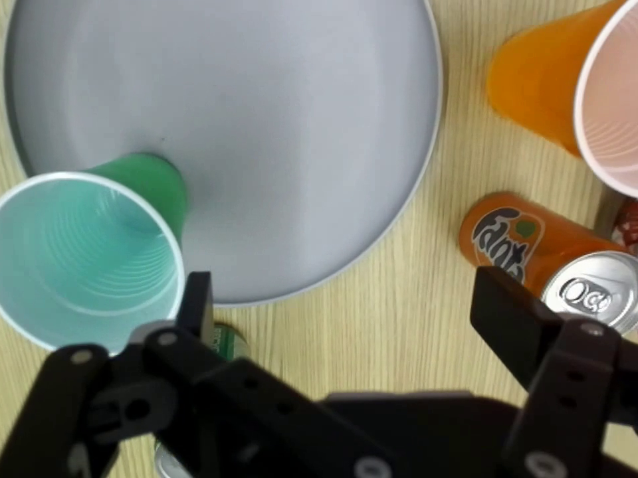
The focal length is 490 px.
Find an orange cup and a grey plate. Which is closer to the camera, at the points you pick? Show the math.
Orange cup: pixel (539, 79), depth: about 23.4 cm
Grey plate: pixel (247, 119), depth: about 31.3 cm
Compare the depths: 23.4 < 31.3
Closer: orange cup
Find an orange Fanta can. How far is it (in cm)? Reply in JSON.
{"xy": [513, 236], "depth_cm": 27.6}
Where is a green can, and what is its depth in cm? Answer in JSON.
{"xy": [224, 340], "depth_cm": 34.1}
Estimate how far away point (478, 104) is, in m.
0.310
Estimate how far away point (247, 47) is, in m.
0.298
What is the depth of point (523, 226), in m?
0.276
